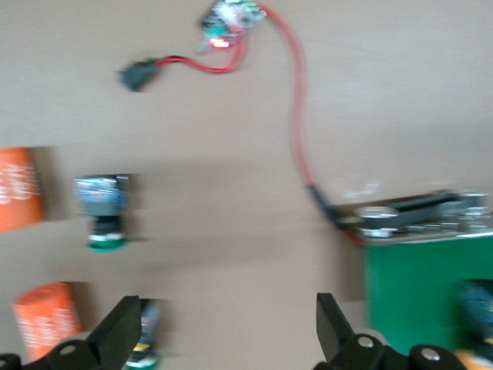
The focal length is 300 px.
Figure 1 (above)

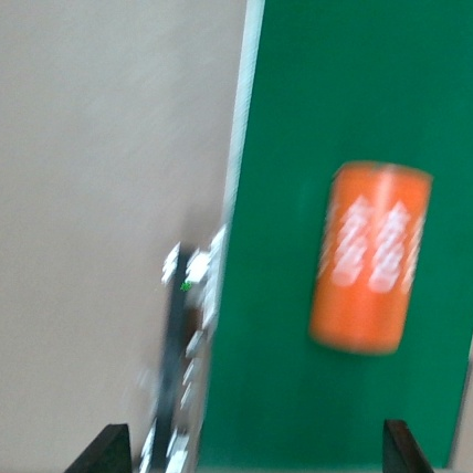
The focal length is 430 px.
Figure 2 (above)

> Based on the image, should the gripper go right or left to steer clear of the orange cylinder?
left
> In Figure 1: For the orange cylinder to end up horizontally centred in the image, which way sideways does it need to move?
right
